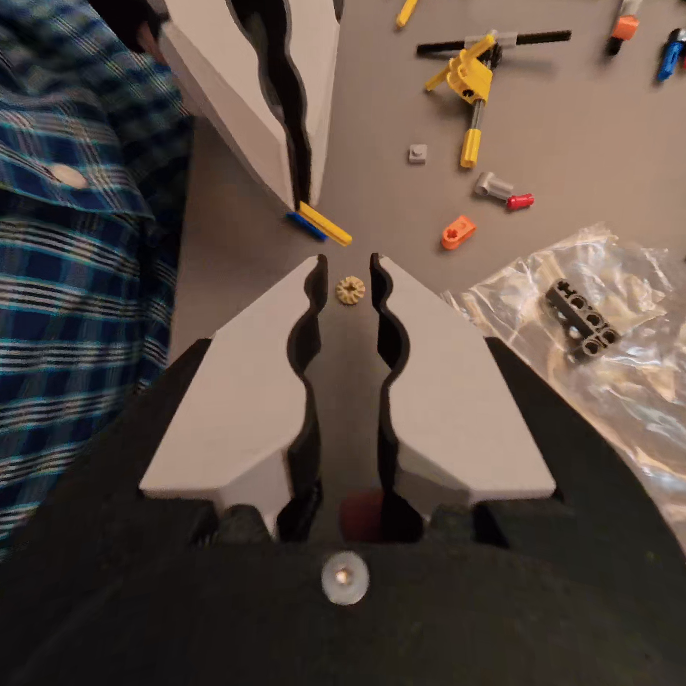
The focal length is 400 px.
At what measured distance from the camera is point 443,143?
18.6 centimetres

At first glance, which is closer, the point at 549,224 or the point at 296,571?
the point at 296,571

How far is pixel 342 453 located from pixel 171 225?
173 millimetres

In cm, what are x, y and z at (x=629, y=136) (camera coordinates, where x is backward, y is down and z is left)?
(-16.8, -9.3, -12.8)

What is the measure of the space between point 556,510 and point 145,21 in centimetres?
17.1

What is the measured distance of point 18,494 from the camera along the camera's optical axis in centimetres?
16.2

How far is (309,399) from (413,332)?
0.031 m

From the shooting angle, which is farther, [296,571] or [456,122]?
[456,122]

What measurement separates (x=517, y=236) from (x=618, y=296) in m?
0.046

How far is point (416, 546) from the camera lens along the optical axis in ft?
0.185

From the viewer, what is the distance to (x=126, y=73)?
0.849 ft

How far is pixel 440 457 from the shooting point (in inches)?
2.77

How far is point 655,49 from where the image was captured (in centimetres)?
17.2

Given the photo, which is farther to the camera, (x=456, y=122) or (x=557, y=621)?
(x=456, y=122)

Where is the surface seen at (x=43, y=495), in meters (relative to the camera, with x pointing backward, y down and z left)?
(-0.174, 0.060, 0.121)

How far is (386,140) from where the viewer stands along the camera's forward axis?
0.192 metres

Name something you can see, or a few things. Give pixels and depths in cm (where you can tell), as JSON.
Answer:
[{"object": "clear plastic bag", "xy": [676, 390]}, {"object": "small tan gear", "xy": [349, 289], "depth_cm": 18.3}, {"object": "blue pin", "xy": [305, 226]}, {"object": "grey-and-red pin", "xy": [502, 191], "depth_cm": 16.9}, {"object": "dark beam", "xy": [580, 324], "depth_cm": 15.2}, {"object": "orange connector", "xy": [457, 232], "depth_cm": 16.9}]

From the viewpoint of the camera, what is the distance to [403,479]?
0.076m
